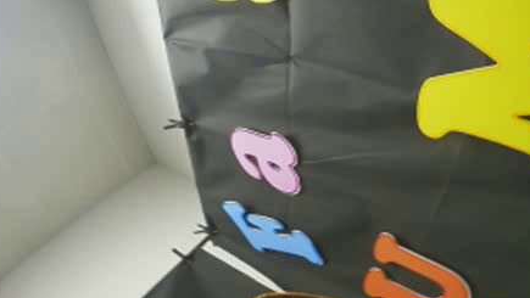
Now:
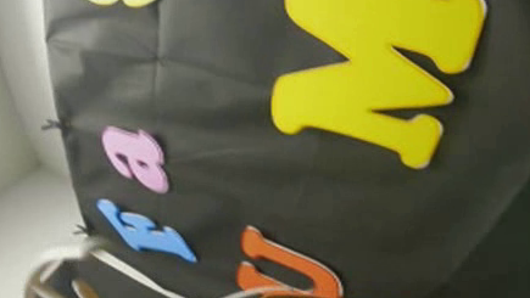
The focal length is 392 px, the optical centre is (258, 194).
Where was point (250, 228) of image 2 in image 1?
[384, 233]
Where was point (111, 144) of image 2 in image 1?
[240, 144]
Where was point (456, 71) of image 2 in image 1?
out of view
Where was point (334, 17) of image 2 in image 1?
[480, 18]
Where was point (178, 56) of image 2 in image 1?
[312, 56]
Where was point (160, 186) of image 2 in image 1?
[291, 189]
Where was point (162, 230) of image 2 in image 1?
[290, 233]
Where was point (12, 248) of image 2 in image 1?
[127, 245]
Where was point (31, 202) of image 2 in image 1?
[149, 200]
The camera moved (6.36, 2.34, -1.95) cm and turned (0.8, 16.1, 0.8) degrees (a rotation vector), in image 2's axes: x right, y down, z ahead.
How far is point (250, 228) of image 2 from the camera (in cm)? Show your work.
Match in image 1: (384, 233)
Lens distortion: too large to triangulate
Estimated depth ≈ 105.4 cm
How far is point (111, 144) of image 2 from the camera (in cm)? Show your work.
Match in image 1: (240, 144)
Lens distortion: too large to triangulate
Estimated depth ≈ 107.2 cm
